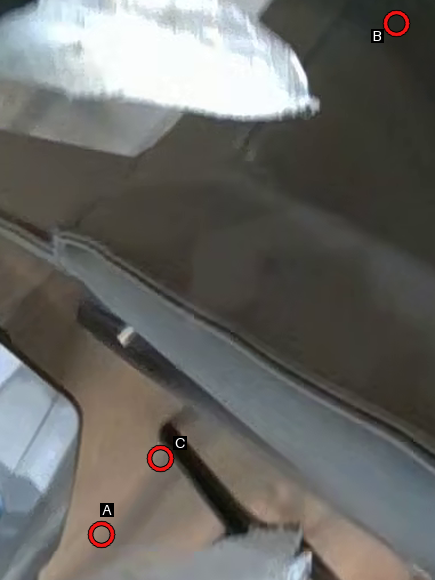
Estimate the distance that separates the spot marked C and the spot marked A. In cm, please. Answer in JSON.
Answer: {"result_cm": 12.9}
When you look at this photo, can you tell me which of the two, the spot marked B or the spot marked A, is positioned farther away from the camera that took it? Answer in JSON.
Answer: {"result": "spot marked A"}
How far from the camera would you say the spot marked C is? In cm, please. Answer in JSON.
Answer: {"result_cm": 106.3}
